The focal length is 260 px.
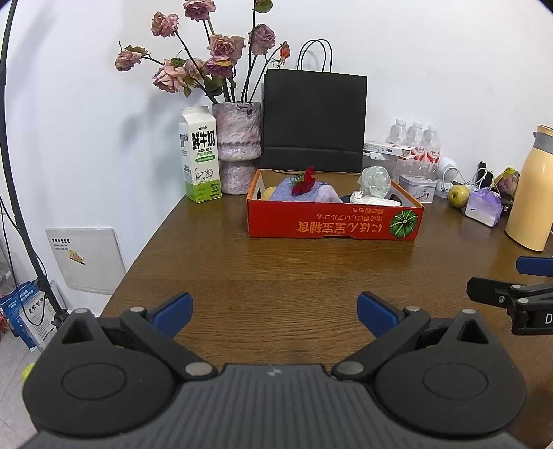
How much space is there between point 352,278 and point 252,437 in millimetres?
338

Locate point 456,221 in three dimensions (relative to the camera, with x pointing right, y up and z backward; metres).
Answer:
(0.464, 0.022, -0.542)

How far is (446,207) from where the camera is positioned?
2.054 feet

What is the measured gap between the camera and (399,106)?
0.661 metres

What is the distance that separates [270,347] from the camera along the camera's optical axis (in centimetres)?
24.9

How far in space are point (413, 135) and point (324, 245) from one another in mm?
532

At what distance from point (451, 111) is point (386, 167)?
37.1 cm

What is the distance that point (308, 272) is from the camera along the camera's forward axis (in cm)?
37.0

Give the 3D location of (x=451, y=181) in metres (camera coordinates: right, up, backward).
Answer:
(0.598, 0.164, -0.713)

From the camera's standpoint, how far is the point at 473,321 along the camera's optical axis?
0.072 metres

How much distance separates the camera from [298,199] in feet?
1.561

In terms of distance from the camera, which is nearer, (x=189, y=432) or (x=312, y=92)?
(x=189, y=432)

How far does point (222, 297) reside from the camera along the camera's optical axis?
32.0 centimetres

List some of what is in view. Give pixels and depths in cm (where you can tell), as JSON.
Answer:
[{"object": "brown wooden table", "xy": [277, 269], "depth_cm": 37.5}, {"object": "black paper bag", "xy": [315, 121], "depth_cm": 58.6}, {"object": "milk carton", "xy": [199, 155], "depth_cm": 56.8}, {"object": "clear crinkled ball", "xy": [375, 180]}, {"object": "yellow flask", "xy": [532, 193]}, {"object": "shallow red cardboard box", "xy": [332, 221], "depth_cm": 43.9}]

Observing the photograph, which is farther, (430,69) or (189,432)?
(430,69)

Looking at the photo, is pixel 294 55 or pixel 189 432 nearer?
pixel 189 432

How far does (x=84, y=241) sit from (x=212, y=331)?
901 millimetres

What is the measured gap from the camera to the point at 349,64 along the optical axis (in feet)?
1.997
